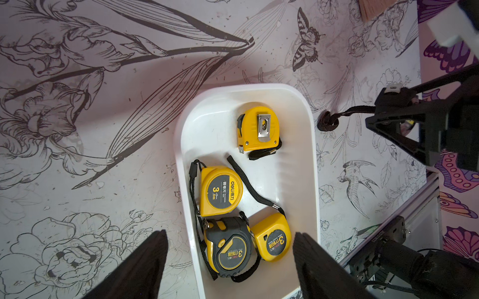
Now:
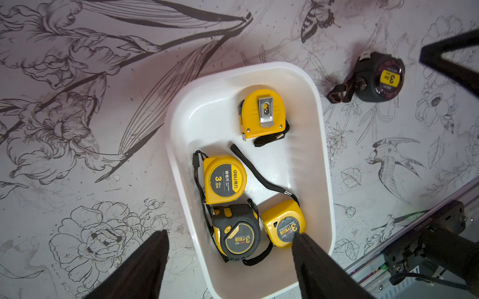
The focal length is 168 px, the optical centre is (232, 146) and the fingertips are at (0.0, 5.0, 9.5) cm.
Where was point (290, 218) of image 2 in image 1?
[278, 231]
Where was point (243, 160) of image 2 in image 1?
[238, 172]
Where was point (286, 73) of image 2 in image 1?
[285, 95]
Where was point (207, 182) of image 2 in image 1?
[204, 192]
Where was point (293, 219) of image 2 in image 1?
[280, 232]
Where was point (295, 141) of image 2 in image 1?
[285, 157]
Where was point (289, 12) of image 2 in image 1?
[284, 43]
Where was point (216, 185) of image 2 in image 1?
[213, 196]
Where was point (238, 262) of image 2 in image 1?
[226, 280]
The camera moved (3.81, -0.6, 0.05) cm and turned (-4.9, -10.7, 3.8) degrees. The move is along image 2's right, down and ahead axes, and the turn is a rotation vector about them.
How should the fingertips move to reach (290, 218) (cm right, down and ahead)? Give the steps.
Same point in image 1: (278, 231)
Lens distortion: small
Corrected for the turn = (278, 231) rotated by (4.9, 10.7, -3.8) degrees = (317, 215)
Shift in x = 317 - 290 = 27 px
Pixels from centre = 317 - 232 = 85 px
Depth = (focal length * move right - pixels from centre * move ahead) / shift = (168 * 3.81 - 85 * 0.05) / 27 = (640.08 - 4.25) / 27 = 635.83 / 27 = 23.5 cm
Right of the camera ≈ 8.1 cm
Down from the camera ≈ 9.4 cm
From the fingertips = (right, down, depth) - fingertips = (8.1, 9.4, 23.5) - (0.0, 5.0, 9.5) = (8.1, 4.4, 14.0) cm
Would the fingertips close on that exact spot? no
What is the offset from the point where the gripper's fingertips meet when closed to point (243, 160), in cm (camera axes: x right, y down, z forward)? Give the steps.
Same point in image 1: (238, 172)
Lens distortion: small
Corrected for the turn = (238, 172) rotated by (4.9, 10.7, -3.8) degrees = (271, 156)
Shift in x = 271 - 243 = 28 px
Pixels from centre = 271 - 232 = 39 px
Depth = (focal length * move right - pixels from centre * move ahead) / shift = (168 * 3.81 - 39 * 0.05) / 28 = (640.08 - 1.95) / 28 = 638.13 / 28 = 22.8 cm
Right of the camera ≈ 1.5 cm
Down from the camera ≈ 1.7 cm
From the fingertips = (right, down, depth) - fingertips = (1.5, 1.7, 22.8) - (0.0, 5.0, 9.5) = (1.5, -3.3, 13.3) cm
Would the fingertips close on that exact spot? no
